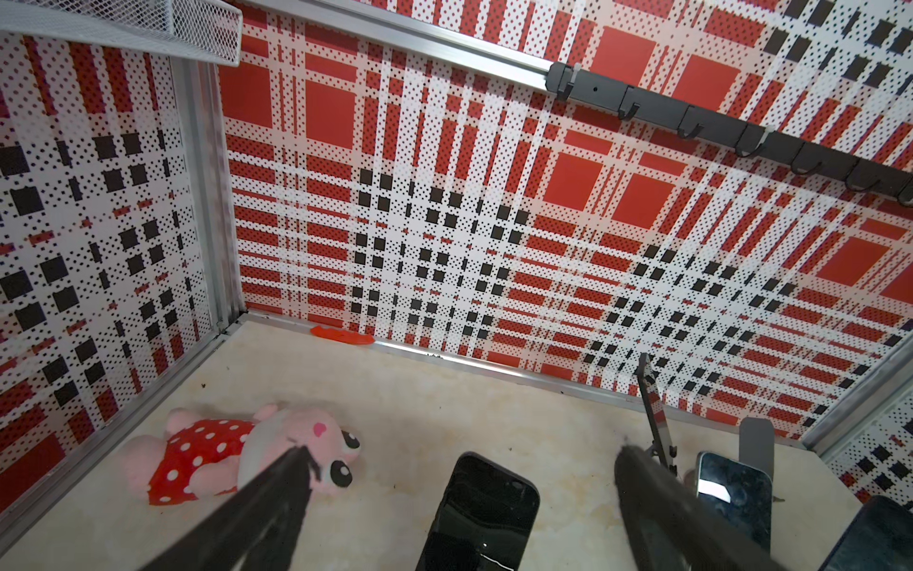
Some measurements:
Are my fingertips within 4 inches of the black phone at (481, 514)? Answer yes or no.
no
tcp to the plush toy at (237, 455) along the approach axis, how far
6.1 inches
Is the plush toy at (237, 455) to the gripper's left or to its right?
left
